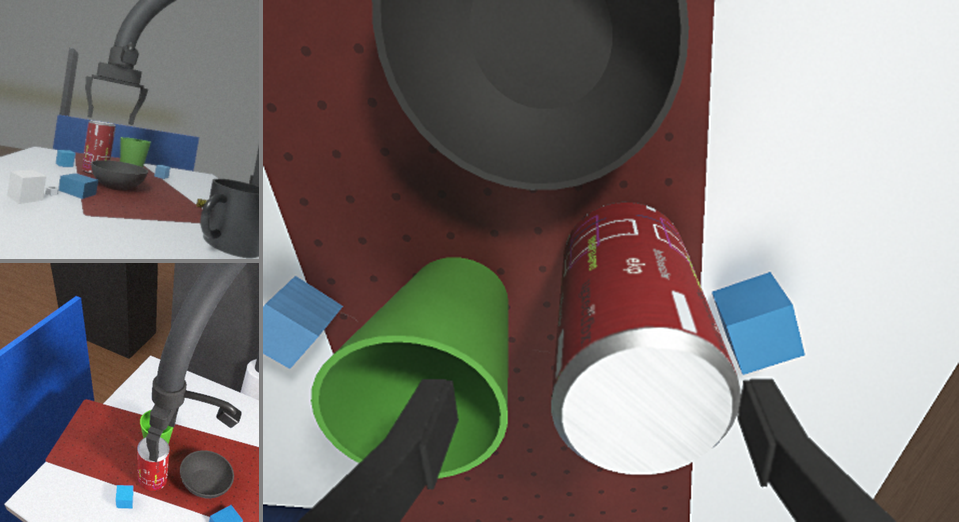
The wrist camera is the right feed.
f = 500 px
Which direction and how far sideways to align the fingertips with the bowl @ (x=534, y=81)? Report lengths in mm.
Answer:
Left 29 millimeters.
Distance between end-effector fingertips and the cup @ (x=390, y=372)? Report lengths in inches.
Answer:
5.7 inches.
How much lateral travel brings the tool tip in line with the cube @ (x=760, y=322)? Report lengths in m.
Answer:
Right 0.084 meters.
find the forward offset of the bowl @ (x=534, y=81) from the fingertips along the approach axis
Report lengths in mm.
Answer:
121 millimeters.
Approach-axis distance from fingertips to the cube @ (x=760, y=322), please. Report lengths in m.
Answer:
0.097 meters.
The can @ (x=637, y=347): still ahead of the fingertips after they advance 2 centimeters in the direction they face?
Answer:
No.
